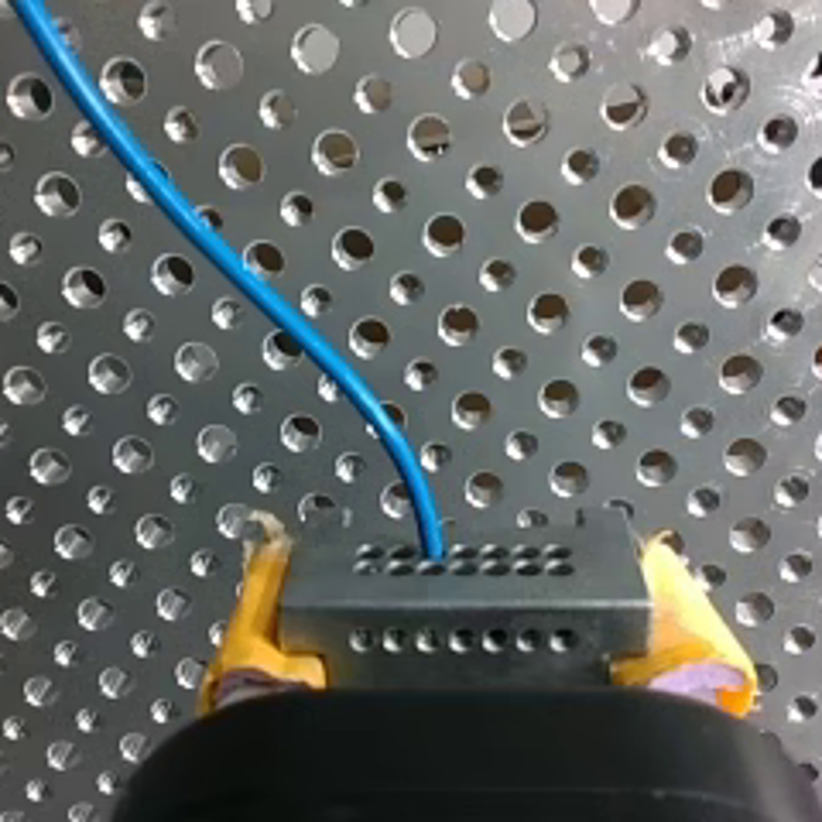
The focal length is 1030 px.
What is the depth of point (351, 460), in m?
0.244
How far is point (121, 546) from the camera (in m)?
0.252
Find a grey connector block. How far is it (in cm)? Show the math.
Pixel: (515, 614)
Endpoints: (281, 610), (644, 596)
Size in the image = √((644 - 281)² + (610 - 596)²) = 363 px
Physical size ≈ 4.4 cm
Depth = focal length · physical size / size in the image = 1030 · 4.4 / 363 = 12.5 cm
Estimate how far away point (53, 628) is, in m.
0.261
